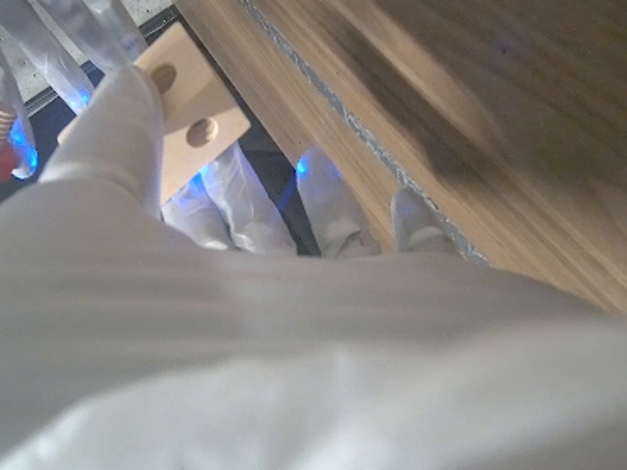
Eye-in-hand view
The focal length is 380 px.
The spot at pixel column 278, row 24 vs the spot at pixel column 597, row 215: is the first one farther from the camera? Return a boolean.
true
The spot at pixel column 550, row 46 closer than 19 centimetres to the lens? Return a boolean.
true
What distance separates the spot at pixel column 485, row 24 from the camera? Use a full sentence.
Measured from the camera, the spot at pixel column 485, row 24 is 13.0 centimetres away.
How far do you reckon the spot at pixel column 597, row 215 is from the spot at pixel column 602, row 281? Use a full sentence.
In the real scene, the spot at pixel column 597, row 215 and the spot at pixel column 602, row 281 are separated by 3.0 centimetres, point to point.
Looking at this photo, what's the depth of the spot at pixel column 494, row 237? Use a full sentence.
The camera is separated from the spot at pixel column 494, row 237 by 19.8 centimetres.
